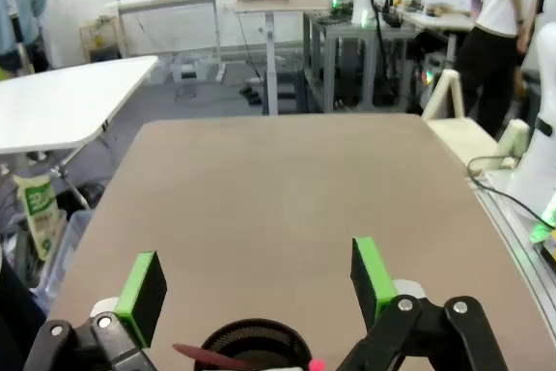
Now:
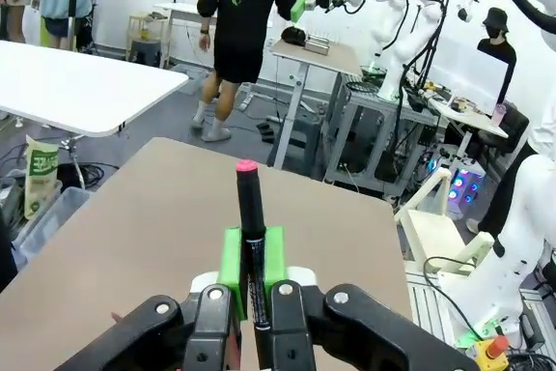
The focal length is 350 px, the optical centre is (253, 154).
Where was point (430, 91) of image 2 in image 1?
[401, 5]
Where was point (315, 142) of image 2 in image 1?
[303, 89]
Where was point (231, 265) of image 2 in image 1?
moved
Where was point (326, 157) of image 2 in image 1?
[319, 101]
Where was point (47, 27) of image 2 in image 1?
[1, 65]
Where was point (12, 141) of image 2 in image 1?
[3, 189]
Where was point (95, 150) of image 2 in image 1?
[88, 168]
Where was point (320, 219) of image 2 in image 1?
[356, 151]
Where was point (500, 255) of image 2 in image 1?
[549, 134]
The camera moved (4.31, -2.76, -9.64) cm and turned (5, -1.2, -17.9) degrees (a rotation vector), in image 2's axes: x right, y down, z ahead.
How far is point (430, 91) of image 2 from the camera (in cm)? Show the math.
Same point in image 1: (401, 5)
Lens distortion: too large to triangulate
Depth: about 240.2 cm
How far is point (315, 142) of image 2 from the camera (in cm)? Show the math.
Same point in image 1: (303, 89)
Lens distortion: small
Corrected for the turn = (303, 89) rotated by (-5, 1.2, 17.9) degrees = (323, 139)
Parallax in x = 323 - 315 = 8 px, too small to triangulate
Depth: about 265.6 cm
